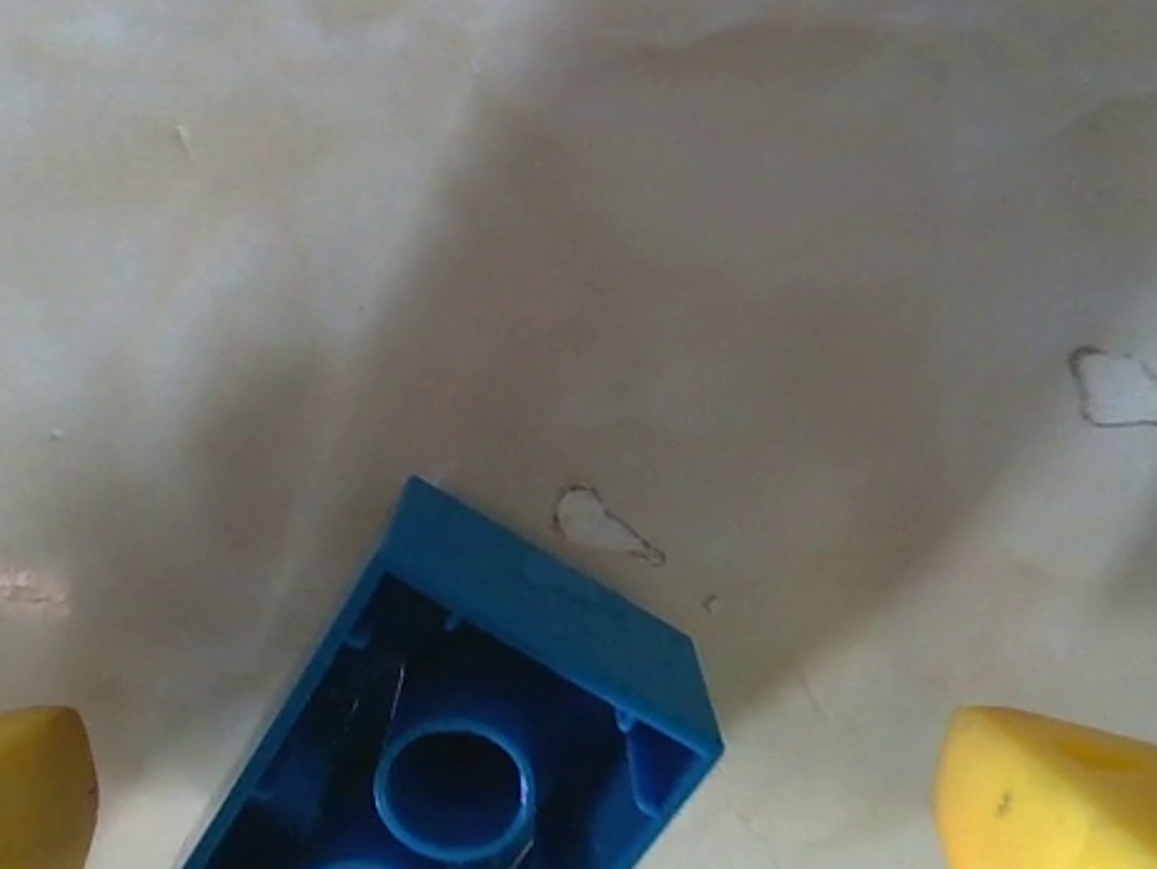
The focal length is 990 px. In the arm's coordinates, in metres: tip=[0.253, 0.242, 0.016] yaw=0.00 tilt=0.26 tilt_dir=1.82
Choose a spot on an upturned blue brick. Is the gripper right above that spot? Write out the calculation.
Upturned blue brick: at (537, 654)
Going straight down, the gripper lands at: (517, 758)
Error right in the image ≈ 0.002 m
Error up in the image ≈ 0.018 m
Image right, in the arm's axes = (cos(yaw), sin(yaw)) = (cos(0.00), sin(0.00)) = (1.000, 0.000)
Image up, in the arm's axes = (-sin(yaw), cos(yaw)) = (0.000, 1.000)
Move = error right × image right + error up × image up = 0.002 × (1.000, 0.000) + 0.018 × (0.000, 1.000) = (0.002, 0.018) m
Goal = tip + move = (0.253, 0.242) + (0.002, 0.018) = (0.255, 0.260) m
Length of the move = √(0.002² + 0.018²) = 0.018 m
Lined up (within 0.02 m)? 0.018 < 0.02, so yes
